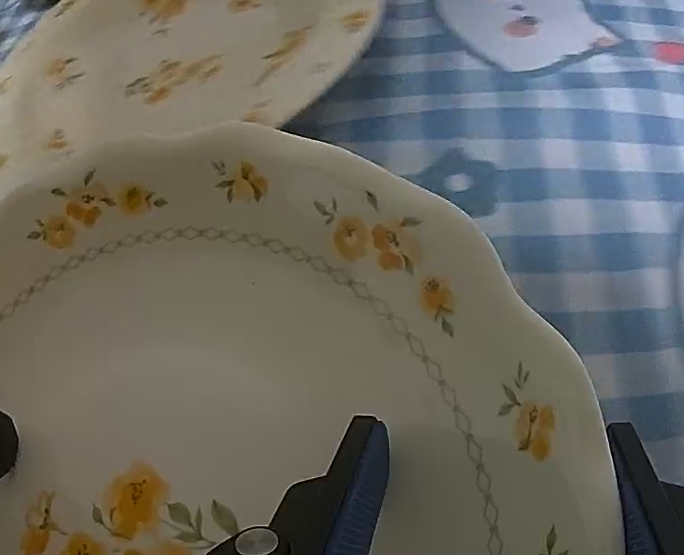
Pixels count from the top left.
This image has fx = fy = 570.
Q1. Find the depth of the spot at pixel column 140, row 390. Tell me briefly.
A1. Roughly 147 mm from the viewpoint.

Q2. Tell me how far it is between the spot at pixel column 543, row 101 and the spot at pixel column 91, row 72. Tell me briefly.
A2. About 224 mm apart.

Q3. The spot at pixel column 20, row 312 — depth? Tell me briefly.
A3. It's roughly 156 mm from the lens.

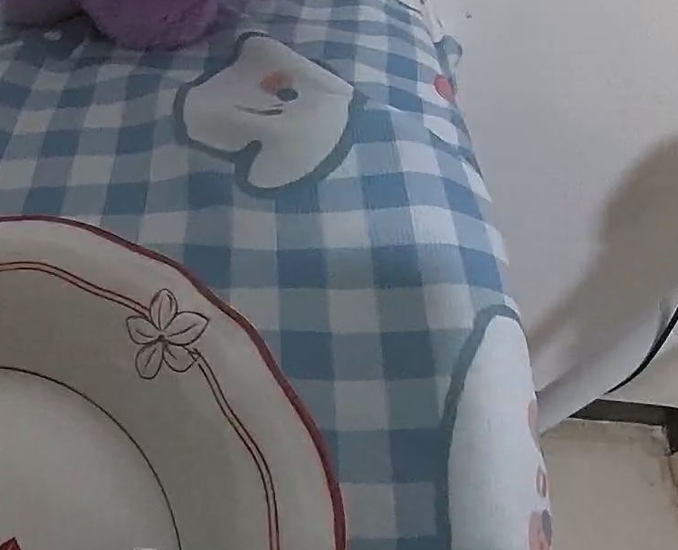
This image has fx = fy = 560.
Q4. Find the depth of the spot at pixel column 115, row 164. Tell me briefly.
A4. Roughly 183 mm from the viewpoint.

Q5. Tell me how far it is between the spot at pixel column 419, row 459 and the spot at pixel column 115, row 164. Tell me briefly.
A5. About 139 mm apart.

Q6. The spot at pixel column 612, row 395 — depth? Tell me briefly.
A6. It's roughly 936 mm from the lens.

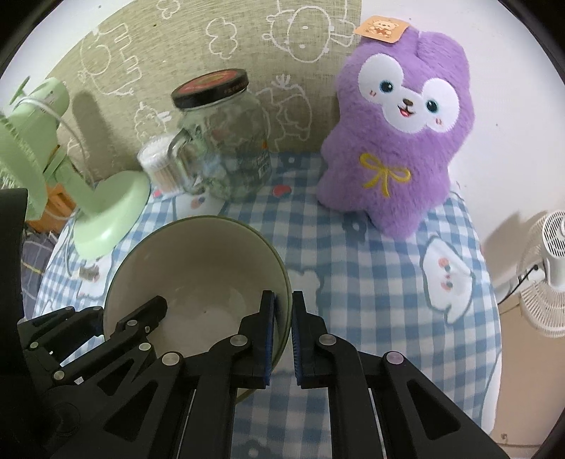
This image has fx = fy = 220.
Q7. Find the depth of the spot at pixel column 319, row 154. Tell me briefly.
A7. Roughly 273 mm from the viewpoint.

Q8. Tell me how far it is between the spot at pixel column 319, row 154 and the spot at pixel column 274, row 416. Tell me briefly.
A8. About 299 mm apart.

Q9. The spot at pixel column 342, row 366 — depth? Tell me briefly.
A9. It's roughly 62 mm from the lens.

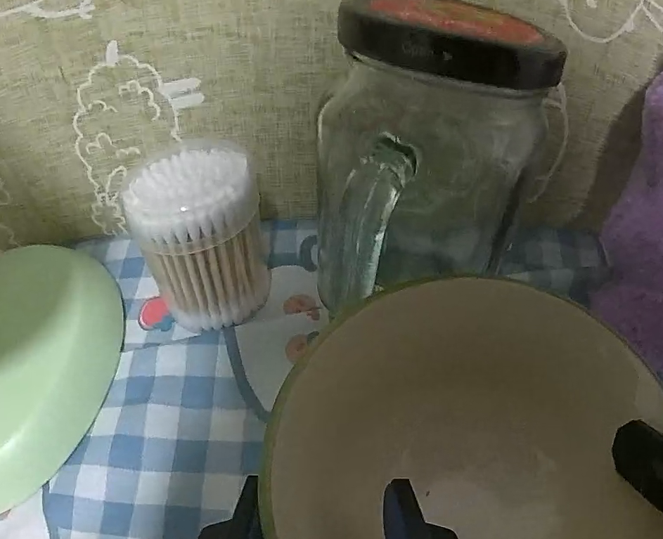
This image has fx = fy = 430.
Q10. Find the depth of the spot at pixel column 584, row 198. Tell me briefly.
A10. Roughly 235 mm from the viewpoint.

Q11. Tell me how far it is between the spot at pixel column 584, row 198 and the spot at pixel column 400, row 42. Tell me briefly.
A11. About 191 mm apart.

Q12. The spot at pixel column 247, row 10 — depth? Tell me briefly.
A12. It's roughly 167 mm from the lens.

